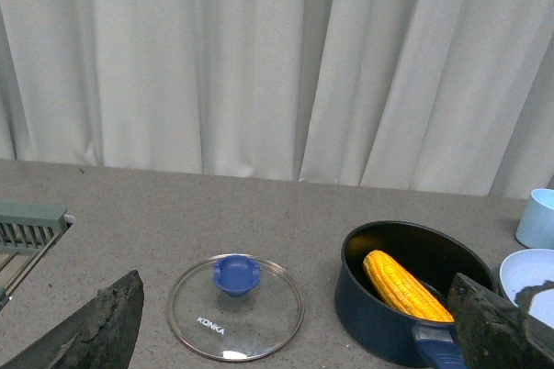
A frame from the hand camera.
I need to know whether the lid at [236, 308] is less than 29cm from the hand's fingertips. True or false?
false

wrist view, how much up or down to line the jaws with the pot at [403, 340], in cm? A rough figure will do.
down 23cm

As viewed from the wrist camera, by how much is the corn above or below the gripper's line, in cm? A rough figure will do.
down 21cm

